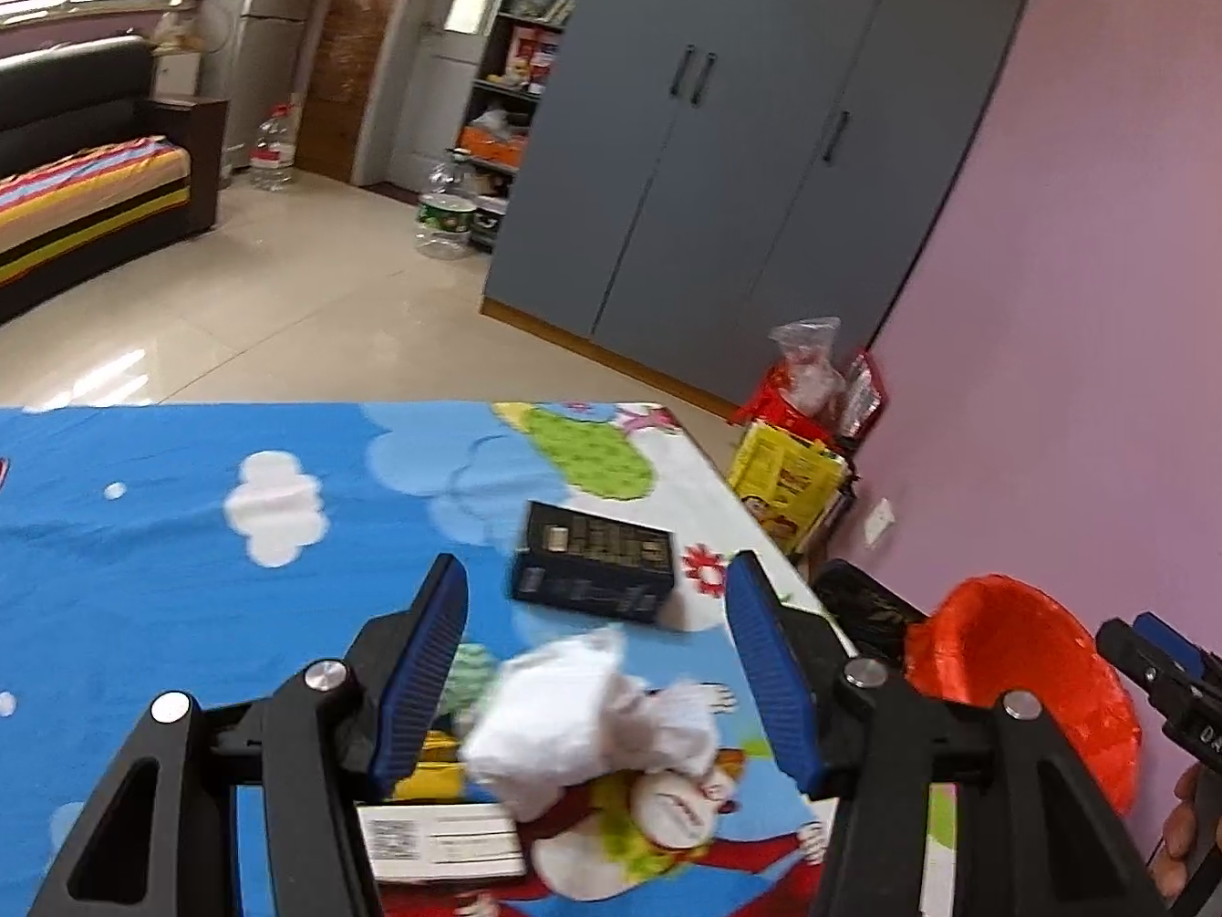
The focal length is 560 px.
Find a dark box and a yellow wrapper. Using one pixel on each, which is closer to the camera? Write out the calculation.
Dark box: at (593, 571), depth ~ 27.5 cm
Yellow wrapper: at (429, 781), depth ~ 17.4 cm
Depths: 17.4 < 27.5
Answer: yellow wrapper
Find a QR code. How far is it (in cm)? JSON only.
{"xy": [393, 839], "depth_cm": 15.5}
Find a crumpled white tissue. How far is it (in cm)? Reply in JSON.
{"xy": [584, 726], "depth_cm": 16.7}
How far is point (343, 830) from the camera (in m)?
0.05
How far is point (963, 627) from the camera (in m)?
0.33
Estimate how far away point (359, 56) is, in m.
2.32
